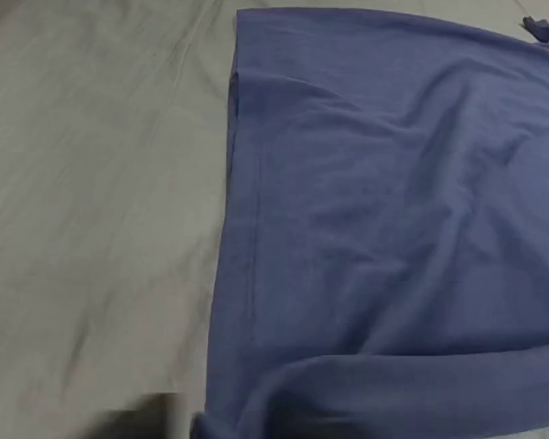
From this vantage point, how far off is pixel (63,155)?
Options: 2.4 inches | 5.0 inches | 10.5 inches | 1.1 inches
10.5 inches
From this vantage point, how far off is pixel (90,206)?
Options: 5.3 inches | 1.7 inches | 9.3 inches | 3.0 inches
9.3 inches
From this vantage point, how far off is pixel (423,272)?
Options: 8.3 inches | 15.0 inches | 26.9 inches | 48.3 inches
8.3 inches
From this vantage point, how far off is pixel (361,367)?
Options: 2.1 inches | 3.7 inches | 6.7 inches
6.7 inches
